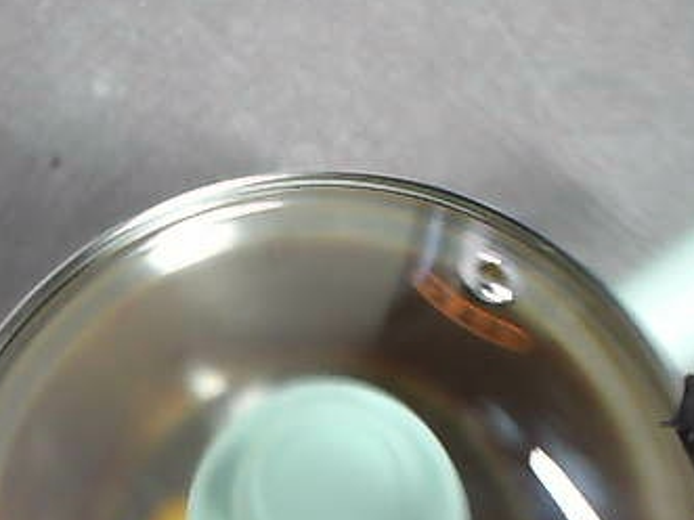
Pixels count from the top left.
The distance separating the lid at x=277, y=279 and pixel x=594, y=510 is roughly 8.4 centimeters.
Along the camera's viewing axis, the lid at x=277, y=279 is 21.7 centimeters out.
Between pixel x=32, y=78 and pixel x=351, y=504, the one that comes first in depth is pixel x=351, y=504.
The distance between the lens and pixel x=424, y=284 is 21.5 centimeters.
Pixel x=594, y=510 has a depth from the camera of 20.8 centimeters.
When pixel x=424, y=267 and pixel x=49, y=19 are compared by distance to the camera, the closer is pixel x=424, y=267.
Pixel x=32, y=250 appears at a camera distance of 36.3 centimeters.
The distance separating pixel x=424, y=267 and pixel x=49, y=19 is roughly 26.1 centimeters.
